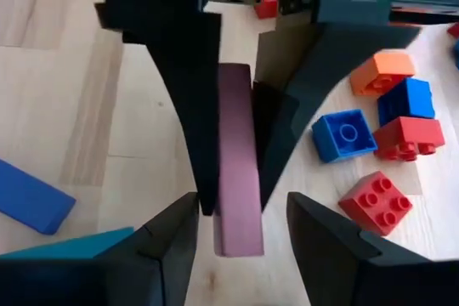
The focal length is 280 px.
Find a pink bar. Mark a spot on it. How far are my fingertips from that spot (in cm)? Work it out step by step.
Where the fingertips would meet: at (243, 201), depth ≈ 10.9 cm
Pink bar: at (238, 212), depth ≈ 9.4 cm
Ahead = object depth - fingertip depth = 9.4 - 10.9 = -1.5 cm
Right of the fingertips ≈ -0.3 cm
Down from the fingertips ≈ 0.1 cm
Total distance = √(ahead² + right² + down²) = √((-1.5)² + (-0.3)² + 0.1²) = 1.5 cm
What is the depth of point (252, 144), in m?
0.100
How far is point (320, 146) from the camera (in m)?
0.202
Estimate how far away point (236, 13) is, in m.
0.242
